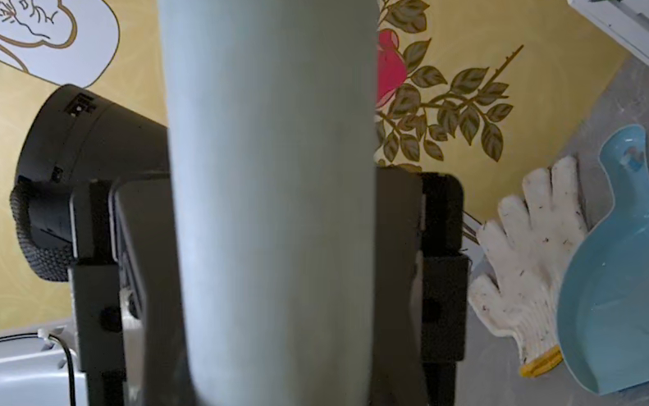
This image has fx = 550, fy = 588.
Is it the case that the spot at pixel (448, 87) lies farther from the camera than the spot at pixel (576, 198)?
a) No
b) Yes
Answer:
b)
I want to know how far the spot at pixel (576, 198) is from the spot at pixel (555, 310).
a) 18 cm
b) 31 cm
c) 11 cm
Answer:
c)
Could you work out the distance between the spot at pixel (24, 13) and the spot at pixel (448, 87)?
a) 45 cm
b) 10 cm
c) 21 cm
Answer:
a)
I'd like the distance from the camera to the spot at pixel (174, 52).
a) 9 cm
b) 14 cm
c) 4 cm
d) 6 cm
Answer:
d)
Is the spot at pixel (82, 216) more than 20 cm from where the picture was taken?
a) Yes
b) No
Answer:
b)
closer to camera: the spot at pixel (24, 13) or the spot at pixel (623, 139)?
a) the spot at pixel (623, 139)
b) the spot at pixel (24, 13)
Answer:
a)
